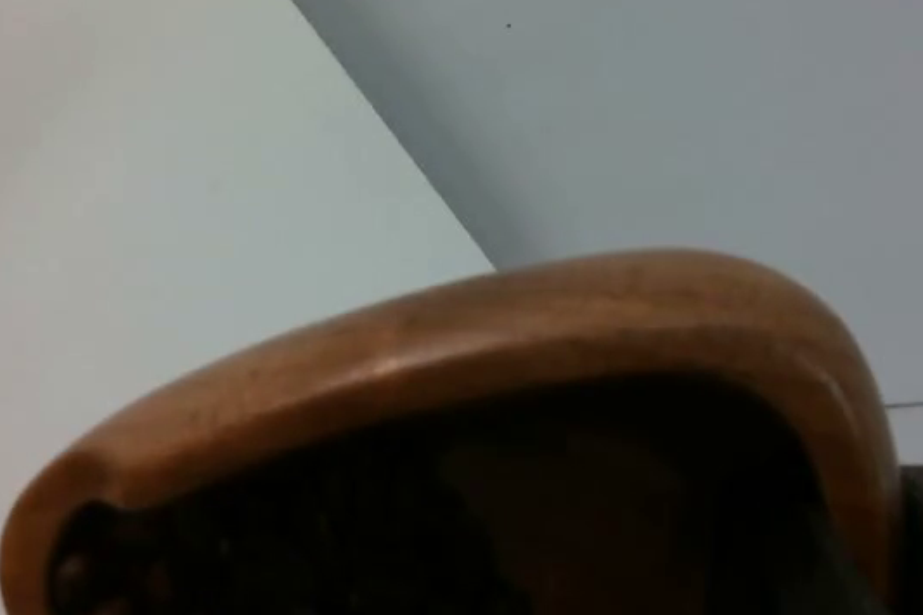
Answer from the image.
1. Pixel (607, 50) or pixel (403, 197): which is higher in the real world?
pixel (607, 50)
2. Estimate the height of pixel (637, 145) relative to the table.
about 105 millimeters
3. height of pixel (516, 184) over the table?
about 22 millimeters
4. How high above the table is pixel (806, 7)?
about 211 millimeters
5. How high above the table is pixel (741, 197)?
about 140 millimeters
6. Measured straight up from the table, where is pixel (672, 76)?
about 142 millimeters
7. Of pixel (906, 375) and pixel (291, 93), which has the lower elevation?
pixel (291, 93)
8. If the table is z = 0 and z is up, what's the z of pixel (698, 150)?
about 133 millimeters
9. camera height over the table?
about 376 millimeters
